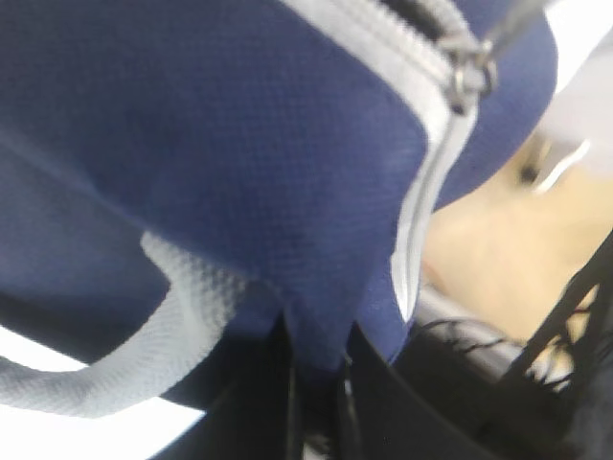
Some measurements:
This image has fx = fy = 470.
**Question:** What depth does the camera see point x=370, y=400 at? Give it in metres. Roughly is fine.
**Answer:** 0.08 metres

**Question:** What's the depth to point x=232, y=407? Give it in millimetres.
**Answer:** 73 millimetres

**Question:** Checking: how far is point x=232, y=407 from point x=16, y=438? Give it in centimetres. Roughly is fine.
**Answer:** 27 centimetres

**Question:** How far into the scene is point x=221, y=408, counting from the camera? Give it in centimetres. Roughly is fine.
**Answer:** 7 centimetres

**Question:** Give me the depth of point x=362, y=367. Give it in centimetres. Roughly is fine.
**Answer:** 9 centimetres

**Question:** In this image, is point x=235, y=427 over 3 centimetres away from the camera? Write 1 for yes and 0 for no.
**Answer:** 1

